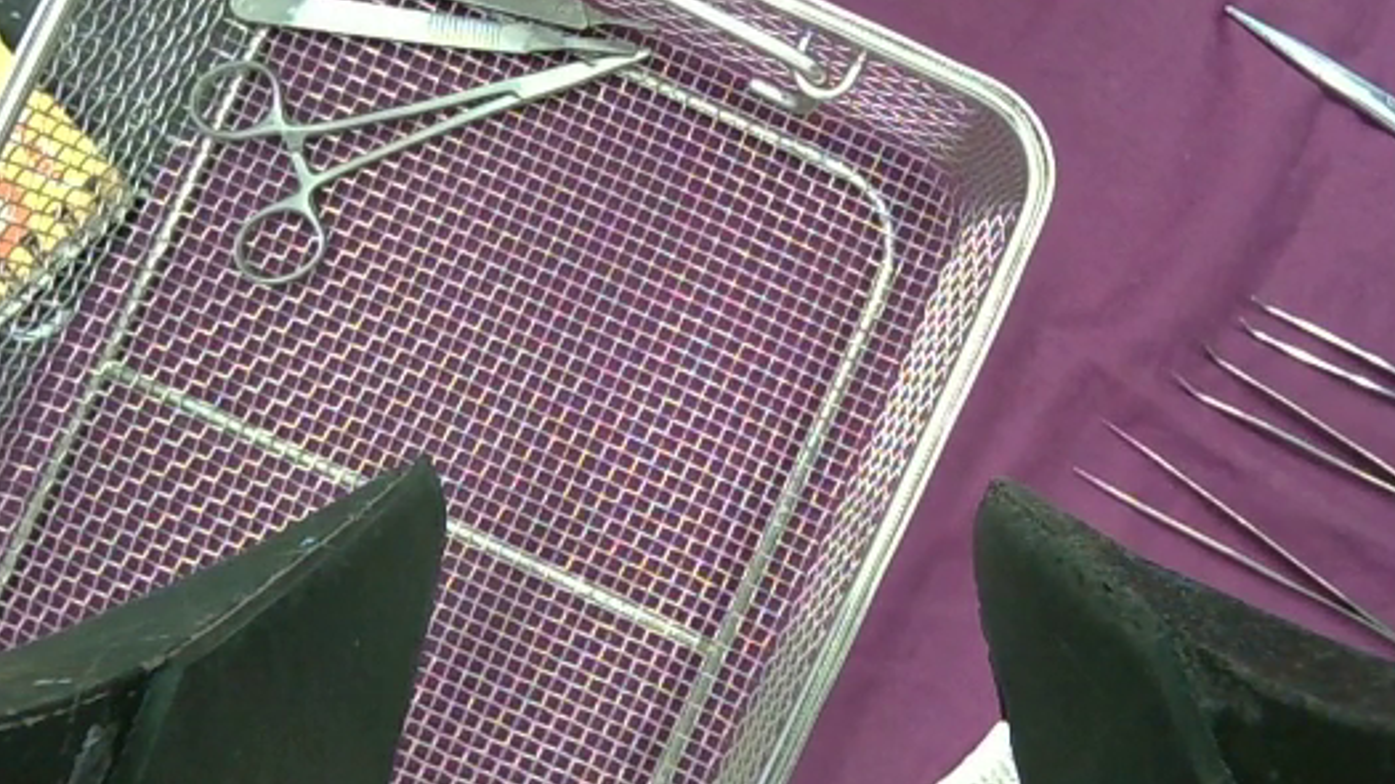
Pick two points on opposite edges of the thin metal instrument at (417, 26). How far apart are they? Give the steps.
True span ~ 12.4 cm
Opposite edges: (229, 1), (629, 56)
Apparent span = sqrt((629 - 229)**2 + (56 - 1)**2) = 404 px
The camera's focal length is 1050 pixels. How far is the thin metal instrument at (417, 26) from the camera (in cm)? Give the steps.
Distance from the camera = focal length * true span / apparent span = 1050 * 12.4 / 404 = 32.2 cm
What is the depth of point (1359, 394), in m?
0.324
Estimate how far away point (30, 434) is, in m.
0.315
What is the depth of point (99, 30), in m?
0.277
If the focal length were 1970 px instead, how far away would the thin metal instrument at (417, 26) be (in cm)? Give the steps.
Distance from the camera = focal length * true span / apparent span = 1970 * 12.4 / 404 = 60.5 cm
